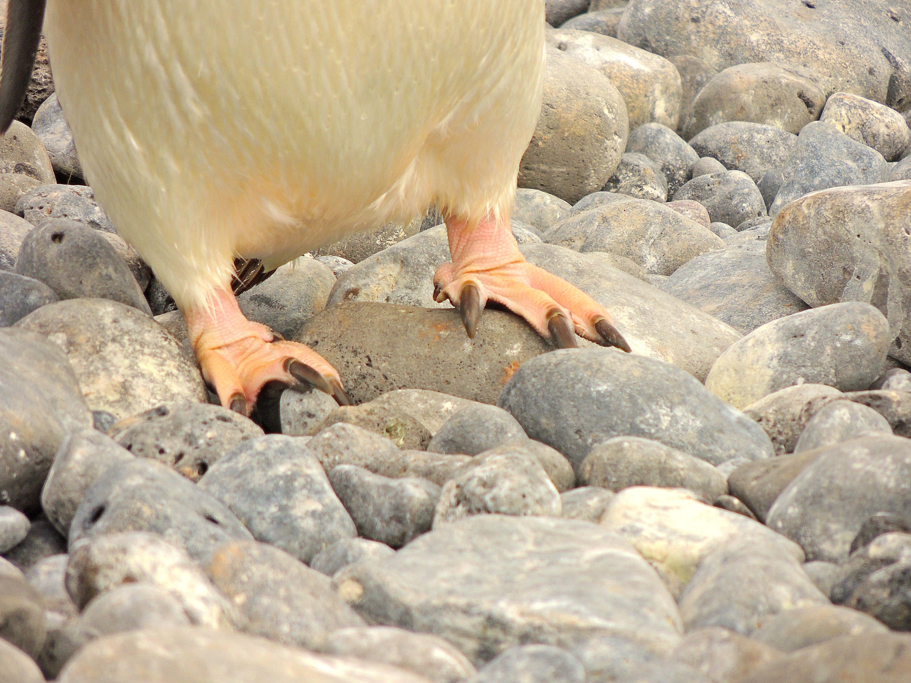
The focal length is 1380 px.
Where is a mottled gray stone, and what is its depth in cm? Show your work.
Pixel: (516, 586)
Endpoints: (333, 580), (669, 594)
Size in the image = √((669 − 333)² + (594 − 580)²) = 336 px
Physical size ≈ 14.7 cm
Depth = focal length × physical size ÷ size in the image = 1380 × 14.7 ÷ 336 = 60.4 cm
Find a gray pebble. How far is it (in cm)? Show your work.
Pixel: (155, 509)
Endpoints: (84, 498), (248, 531)
Size in the image = √((248 − 84)² + (531 − 498)²) = 167 px
Physical size ≈ 7.8 cm
Depth = focal length × physical size ÷ size in the image = 1380 × 7.8 ÷ 167 = 64.5 cm
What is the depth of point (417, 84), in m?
0.865
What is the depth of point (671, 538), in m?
0.660
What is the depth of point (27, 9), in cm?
84.4
